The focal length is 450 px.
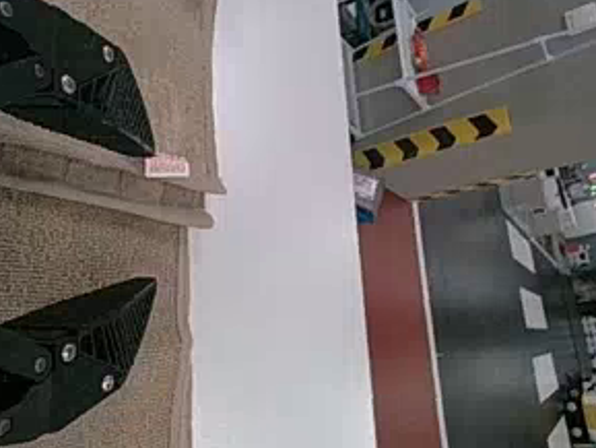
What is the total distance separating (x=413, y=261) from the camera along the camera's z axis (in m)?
2.922

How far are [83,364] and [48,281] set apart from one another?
0.070 meters

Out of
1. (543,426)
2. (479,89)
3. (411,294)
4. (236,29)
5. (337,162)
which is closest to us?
(236,29)

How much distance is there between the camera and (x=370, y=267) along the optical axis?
7.785 feet

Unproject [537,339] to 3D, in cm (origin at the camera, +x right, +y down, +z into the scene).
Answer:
(356.7, 172.1, 654.6)

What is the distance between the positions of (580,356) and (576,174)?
461.6cm

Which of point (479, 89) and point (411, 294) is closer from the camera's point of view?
point (479, 89)

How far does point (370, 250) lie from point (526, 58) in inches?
46.65

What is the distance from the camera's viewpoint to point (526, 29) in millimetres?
1993

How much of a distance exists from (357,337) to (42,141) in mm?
331

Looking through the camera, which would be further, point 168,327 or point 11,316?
point 168,327

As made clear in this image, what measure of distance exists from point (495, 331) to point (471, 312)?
0.871 metres

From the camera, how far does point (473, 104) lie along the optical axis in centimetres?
205.7

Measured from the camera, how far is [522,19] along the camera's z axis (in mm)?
2012

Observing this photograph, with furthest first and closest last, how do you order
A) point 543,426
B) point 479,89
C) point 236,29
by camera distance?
point 543,426
point 479,89
point 236,29

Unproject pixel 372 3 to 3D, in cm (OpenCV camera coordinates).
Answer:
(43.7, -129.9, 258.1)

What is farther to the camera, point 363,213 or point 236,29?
point 363,213

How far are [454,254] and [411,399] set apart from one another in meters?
1.642

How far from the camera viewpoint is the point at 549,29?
75.94 inches

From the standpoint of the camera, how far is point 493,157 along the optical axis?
2.352 m

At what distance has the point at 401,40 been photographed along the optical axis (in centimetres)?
196.9

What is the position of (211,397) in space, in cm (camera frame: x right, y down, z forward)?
(-5.4, 10.8, 28.4)

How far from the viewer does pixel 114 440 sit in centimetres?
22.4
